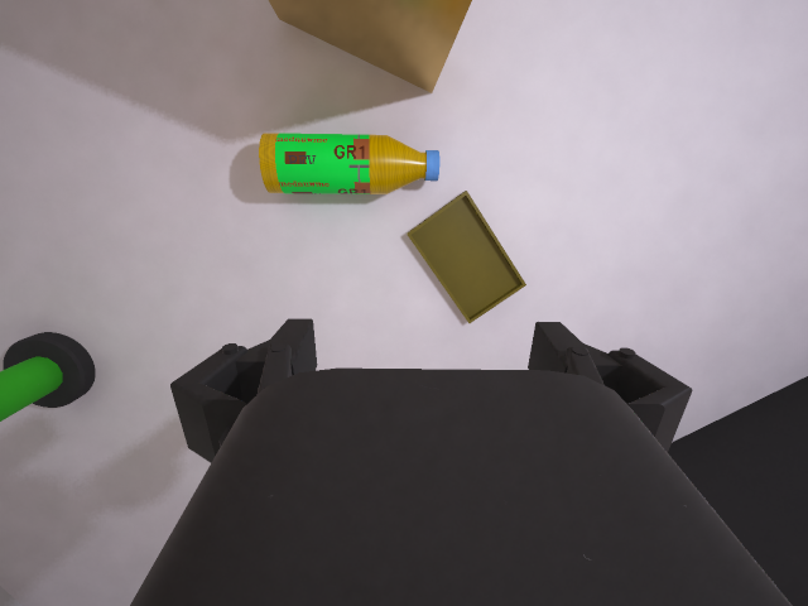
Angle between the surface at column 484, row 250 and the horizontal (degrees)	0
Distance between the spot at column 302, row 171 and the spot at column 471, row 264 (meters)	0.214
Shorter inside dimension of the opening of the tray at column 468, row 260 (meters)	0.075
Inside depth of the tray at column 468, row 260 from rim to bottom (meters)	0.008
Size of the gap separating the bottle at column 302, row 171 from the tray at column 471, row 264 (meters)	0.031
